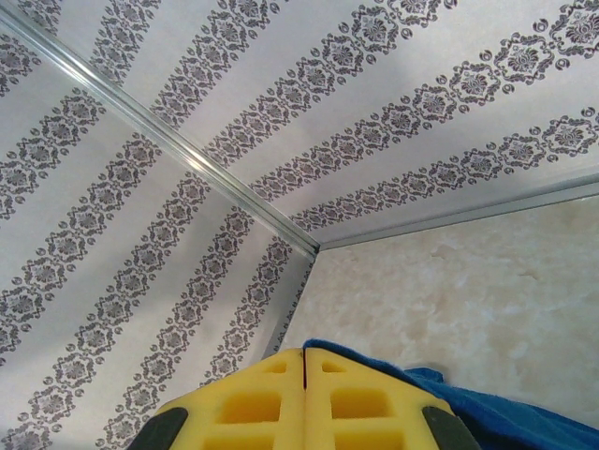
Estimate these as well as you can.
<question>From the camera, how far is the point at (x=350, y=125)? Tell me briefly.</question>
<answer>Estimated at 24.2 inches.</answer>
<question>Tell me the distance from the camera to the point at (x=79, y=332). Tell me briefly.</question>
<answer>About 26.3 inches from the camera.</answer>
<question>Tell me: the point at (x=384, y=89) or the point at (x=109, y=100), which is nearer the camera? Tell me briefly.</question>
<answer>the point at (x=384, y=89)</answer>
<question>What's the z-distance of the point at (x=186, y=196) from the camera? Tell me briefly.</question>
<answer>Depth: 32.9 inches.</answer>
